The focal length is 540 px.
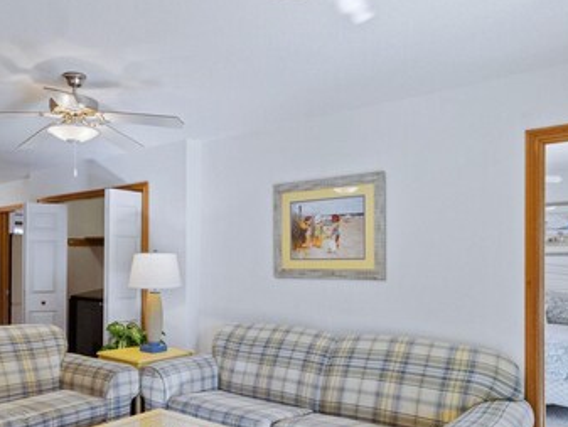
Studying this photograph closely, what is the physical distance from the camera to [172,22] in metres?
2.27

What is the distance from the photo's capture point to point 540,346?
10.2 feet

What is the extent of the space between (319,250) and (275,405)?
112 cm

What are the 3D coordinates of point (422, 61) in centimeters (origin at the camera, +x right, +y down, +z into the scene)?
(67, -76, 293)

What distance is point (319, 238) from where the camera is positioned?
385cm

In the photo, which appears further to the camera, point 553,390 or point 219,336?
point 553,390

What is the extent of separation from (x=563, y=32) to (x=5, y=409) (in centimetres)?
336

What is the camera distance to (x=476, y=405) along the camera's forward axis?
287 cm

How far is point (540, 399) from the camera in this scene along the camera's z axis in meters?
3.07

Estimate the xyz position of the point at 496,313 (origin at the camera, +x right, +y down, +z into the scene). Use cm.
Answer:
(115, 56, 323)

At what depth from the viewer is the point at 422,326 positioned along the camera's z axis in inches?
136

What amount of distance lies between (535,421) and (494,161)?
141 cm

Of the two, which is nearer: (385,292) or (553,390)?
(385,292)

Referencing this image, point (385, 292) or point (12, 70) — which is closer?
point (12, 70)

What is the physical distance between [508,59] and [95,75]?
6.93ft

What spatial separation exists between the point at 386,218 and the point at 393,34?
1.35 metres

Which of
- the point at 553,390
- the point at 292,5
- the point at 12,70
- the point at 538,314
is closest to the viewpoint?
the point at 292,5

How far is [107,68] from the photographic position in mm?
2712

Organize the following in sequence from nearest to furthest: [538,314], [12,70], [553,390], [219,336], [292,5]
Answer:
1. [292,5]
2. [12,70]
3. [538,314]
4. [219,336]
5. [553,390]

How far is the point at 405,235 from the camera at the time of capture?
11.7 feet

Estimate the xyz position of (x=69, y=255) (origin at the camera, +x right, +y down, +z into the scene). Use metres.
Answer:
(-2.70, 0.53, 6.40)

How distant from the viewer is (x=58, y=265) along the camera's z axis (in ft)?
17.8

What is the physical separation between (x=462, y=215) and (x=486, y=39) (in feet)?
3.46
